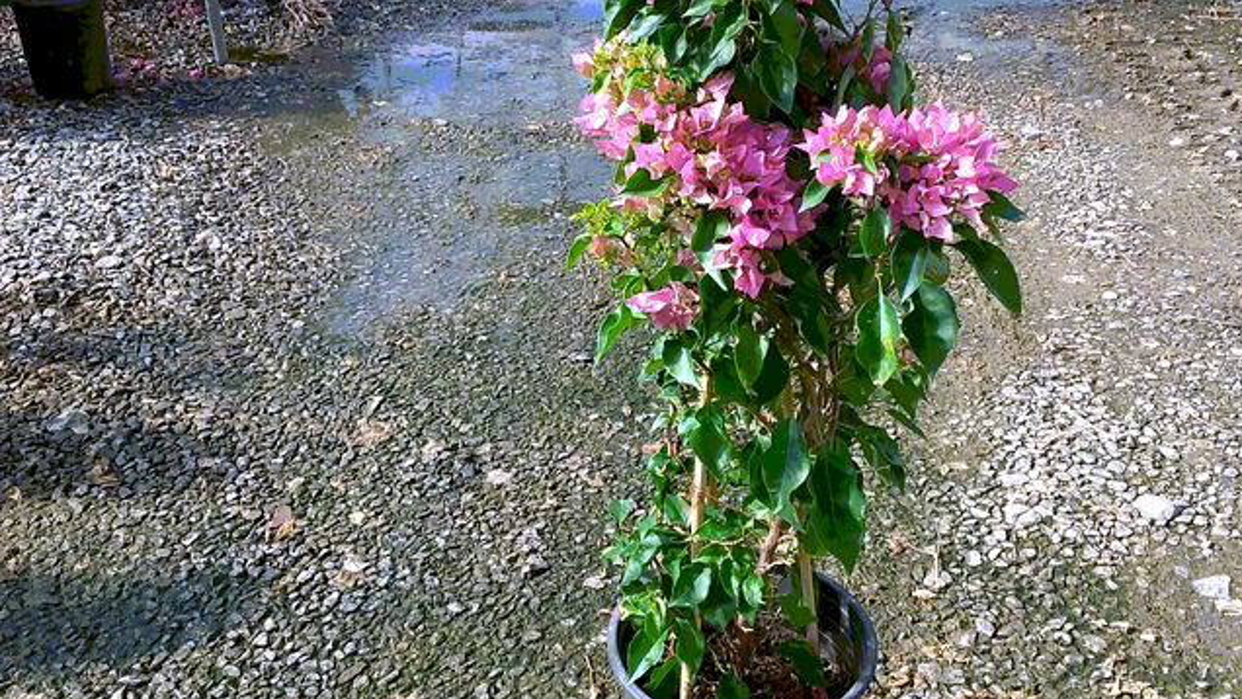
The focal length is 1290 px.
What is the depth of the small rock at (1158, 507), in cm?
280.9
